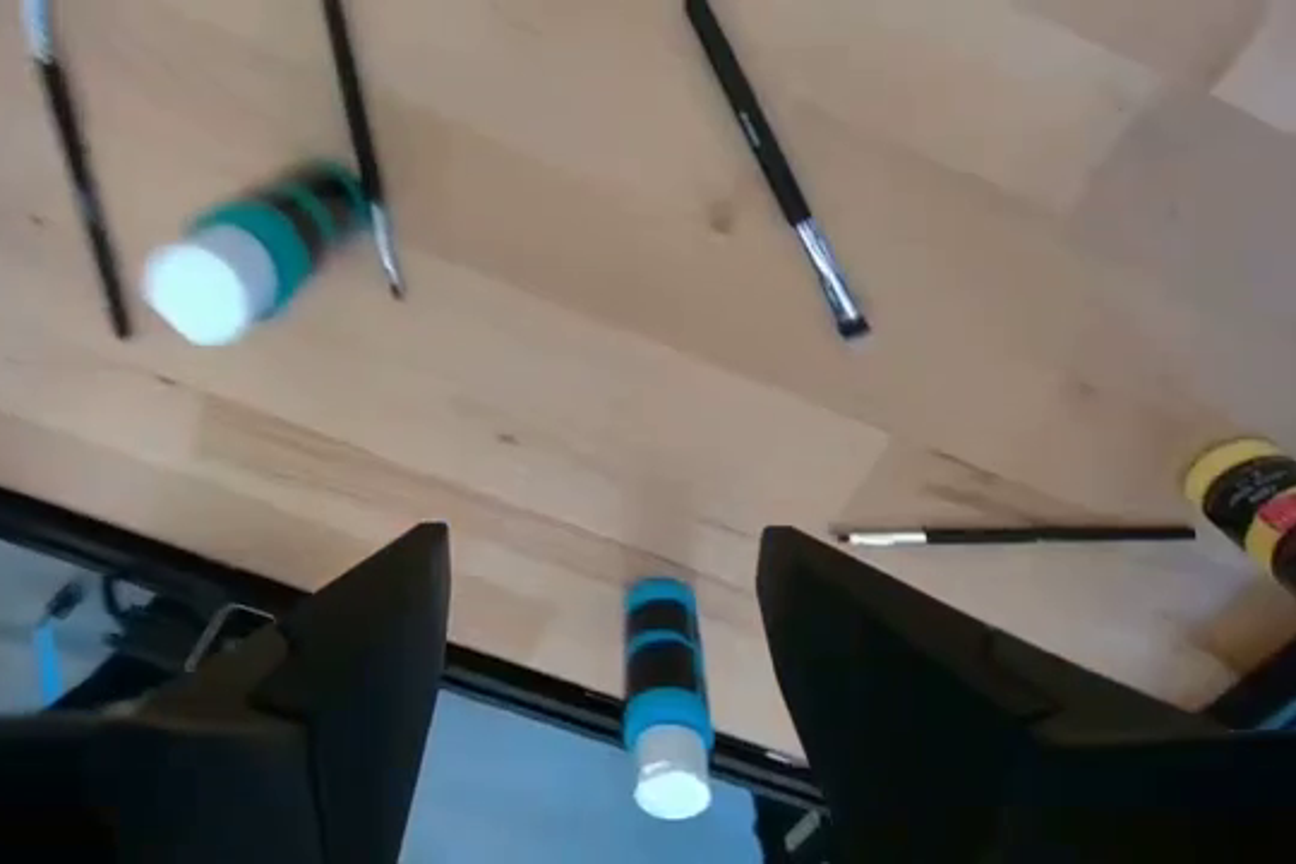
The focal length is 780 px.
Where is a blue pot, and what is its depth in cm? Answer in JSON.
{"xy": [663, 697], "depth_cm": 29.8}
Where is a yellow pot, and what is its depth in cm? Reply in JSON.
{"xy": [1251, 490], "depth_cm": 27.6}
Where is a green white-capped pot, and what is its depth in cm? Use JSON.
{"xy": [255, 241], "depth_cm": 20.7}
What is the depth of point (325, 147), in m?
0.273
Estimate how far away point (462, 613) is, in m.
0.377
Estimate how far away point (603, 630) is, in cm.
37.4
